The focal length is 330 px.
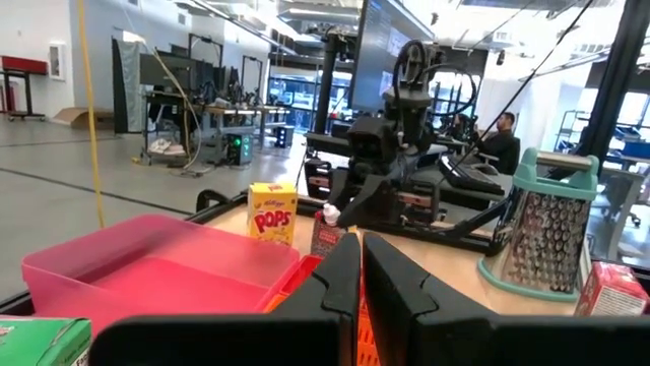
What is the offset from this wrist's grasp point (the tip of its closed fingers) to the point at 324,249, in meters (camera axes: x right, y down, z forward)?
(-0.016, 0.089, 0.456)

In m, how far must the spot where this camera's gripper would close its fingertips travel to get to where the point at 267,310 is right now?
0.25

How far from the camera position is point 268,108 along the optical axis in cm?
546.8

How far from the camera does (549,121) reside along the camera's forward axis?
4.51m

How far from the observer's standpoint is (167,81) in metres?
4.36

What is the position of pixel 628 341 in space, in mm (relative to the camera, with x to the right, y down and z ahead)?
(33, 17, 36)

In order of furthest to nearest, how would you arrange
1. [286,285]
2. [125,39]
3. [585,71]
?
[125,39], [585,71], [286,285]

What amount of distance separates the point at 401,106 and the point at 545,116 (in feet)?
16.85

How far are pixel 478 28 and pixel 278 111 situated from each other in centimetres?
340.0

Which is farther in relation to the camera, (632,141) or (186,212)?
(632,141)

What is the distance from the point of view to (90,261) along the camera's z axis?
40.9 cm

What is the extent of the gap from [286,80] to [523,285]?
542.7 cm

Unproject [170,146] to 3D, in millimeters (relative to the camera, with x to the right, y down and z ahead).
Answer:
(-2206, -555, 4582)

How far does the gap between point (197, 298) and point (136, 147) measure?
5.50m

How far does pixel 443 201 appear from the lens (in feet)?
3.54

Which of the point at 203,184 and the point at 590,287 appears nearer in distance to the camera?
the point at 590,287

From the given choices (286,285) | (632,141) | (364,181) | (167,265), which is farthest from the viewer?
(632,141)

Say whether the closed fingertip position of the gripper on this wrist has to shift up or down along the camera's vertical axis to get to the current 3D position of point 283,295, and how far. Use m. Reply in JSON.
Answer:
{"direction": "down", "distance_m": 0.098}

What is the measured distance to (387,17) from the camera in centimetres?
136.2

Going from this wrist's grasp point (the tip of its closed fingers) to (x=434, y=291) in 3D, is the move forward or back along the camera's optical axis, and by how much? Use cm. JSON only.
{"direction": "back", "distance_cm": 4.2}

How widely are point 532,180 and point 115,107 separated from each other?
6376 mm

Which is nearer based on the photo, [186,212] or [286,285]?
[286,285]

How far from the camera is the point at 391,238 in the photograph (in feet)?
2.37

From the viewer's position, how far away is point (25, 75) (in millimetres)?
5288

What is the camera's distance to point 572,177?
0.56 m

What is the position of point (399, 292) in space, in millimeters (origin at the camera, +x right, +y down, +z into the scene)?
(15, 22, 68)

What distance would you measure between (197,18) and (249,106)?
5.656 feet
